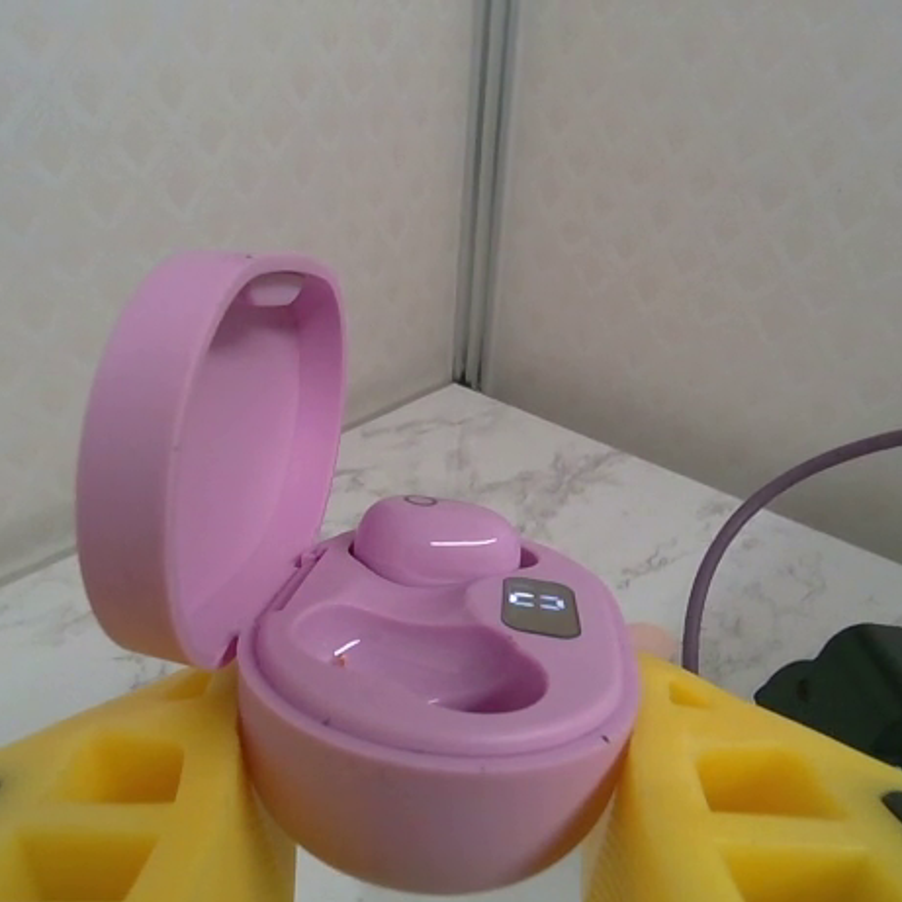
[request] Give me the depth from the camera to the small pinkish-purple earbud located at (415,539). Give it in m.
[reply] 0.091 meters
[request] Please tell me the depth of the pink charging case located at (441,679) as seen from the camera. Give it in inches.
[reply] 3.0 inches
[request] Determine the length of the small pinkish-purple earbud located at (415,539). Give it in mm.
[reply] 21 millimeters
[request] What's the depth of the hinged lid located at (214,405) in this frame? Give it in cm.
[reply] 8.6 centimeters
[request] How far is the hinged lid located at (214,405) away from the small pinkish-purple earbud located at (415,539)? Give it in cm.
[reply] 2.8 centimeters
